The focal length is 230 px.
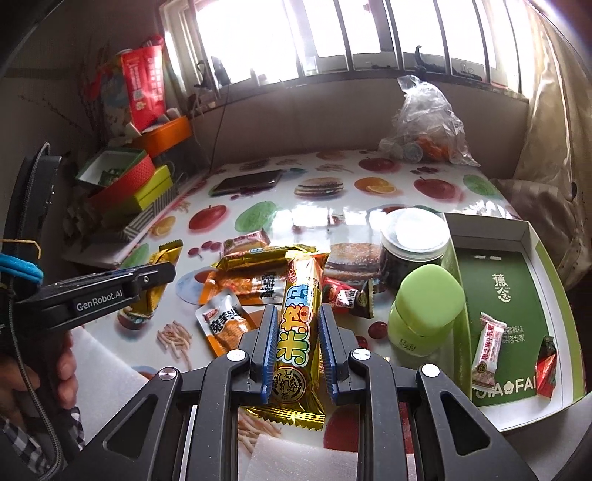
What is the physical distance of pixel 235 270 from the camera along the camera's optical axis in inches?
11.04

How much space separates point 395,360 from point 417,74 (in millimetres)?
648

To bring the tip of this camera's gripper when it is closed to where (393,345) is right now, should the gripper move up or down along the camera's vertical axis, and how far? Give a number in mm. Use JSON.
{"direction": "down", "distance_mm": 46}

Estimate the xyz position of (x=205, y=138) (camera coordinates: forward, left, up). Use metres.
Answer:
(0.637, 0.290, 0.370)

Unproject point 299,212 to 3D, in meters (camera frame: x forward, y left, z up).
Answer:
(0.361, -0.007, 0.063)

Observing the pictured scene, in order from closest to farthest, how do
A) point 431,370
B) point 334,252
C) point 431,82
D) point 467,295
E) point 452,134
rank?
1. point 431,370
2. point 467,295
3. point 334,252
4. point 452,134
5. point 431,82

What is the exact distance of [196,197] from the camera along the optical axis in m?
0.52

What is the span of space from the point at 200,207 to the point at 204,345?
1.115 ft

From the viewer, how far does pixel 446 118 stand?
1.074 ft

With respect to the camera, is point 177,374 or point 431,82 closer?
point 177,374

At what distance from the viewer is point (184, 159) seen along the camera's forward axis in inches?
25.54

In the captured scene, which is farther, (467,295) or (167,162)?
(167,162)

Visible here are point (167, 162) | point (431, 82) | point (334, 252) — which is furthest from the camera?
point (167, 162)

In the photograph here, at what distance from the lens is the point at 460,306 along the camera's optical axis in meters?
0.12

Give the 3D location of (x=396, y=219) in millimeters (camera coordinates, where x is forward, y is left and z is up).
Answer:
(206, -100, 31)

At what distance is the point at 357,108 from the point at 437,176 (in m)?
0.29

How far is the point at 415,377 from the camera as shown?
65 mm

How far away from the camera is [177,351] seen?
0.21 meters

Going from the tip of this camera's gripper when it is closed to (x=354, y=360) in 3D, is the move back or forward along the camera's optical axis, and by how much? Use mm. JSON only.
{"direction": "back", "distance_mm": 55}

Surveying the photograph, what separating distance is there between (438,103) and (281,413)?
1.746 ft

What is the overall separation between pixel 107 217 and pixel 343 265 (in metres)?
0.70

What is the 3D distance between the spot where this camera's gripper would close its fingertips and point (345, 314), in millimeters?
96

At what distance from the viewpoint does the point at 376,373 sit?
66 mm

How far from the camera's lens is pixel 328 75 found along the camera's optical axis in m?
0.47

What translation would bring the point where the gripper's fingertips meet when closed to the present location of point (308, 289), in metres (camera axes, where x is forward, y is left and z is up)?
(0.003, -0.007, 0.015)

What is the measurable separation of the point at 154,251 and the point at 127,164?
0.31 m
